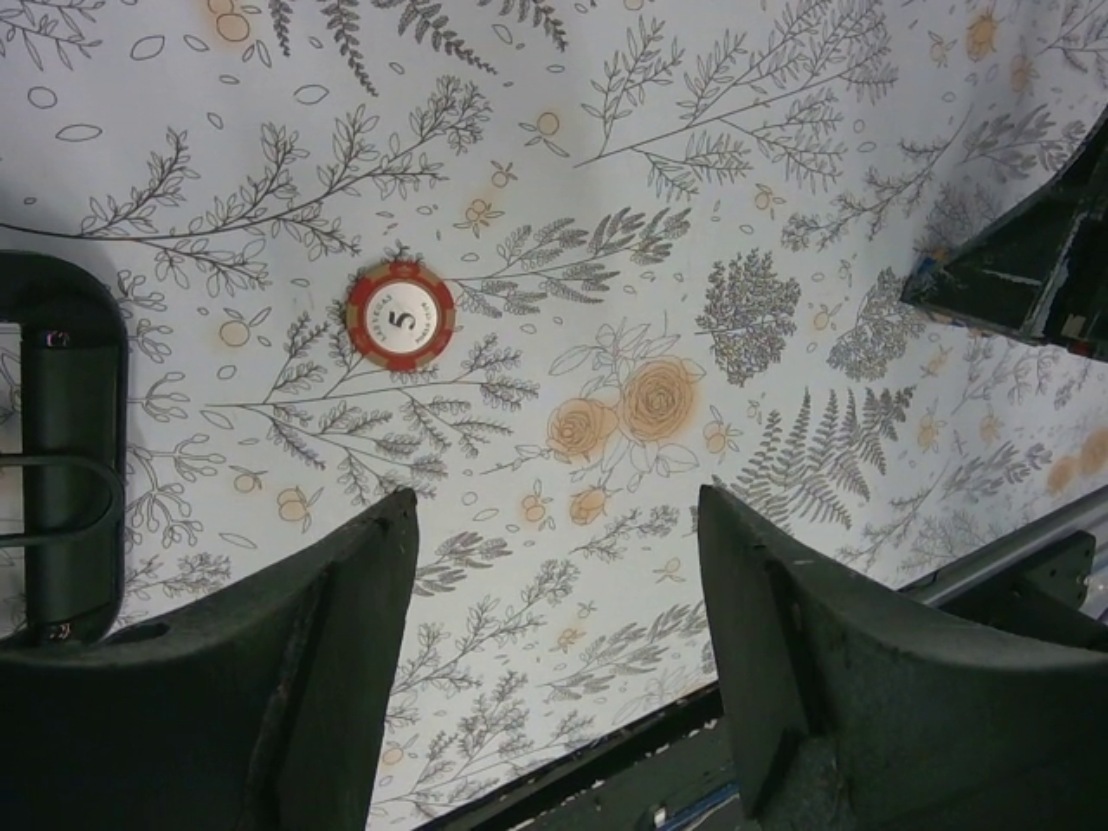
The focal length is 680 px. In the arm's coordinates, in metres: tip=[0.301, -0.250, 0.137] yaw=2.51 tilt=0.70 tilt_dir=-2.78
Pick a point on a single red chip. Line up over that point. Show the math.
Single red chip: at (399, 315)
Where the gripper would land: (418, 381)
Gap right in the image ≈ -0.006 m
Gap up in the image ≈ 0.027 m
Image right, in the arm's axes = (cos(yaw), sin(yaw)) = (cos(2.51), sin(2.51)) = (-0.807, 0.590)
Image up, in the arm's axes = (-sin(yaw), cos(yaw)) = (-0.590, -0.807)
Move = gap right × image right + gap up × image up = -0.006 × (-0.807, 0.590) + 0.027 × (-0.590, -0.807) = (-0.011, -0.025) m
Target = tip + move = (0.301, -0.250) + (-0.011, -0.025) = (0.290, -0.275) m
Distance to move = √((-0.011)² + (-0.025)²) = 0.027 m
Lined up before moving (within 0.02 m)? 0.027 ≥ 0.02, so no
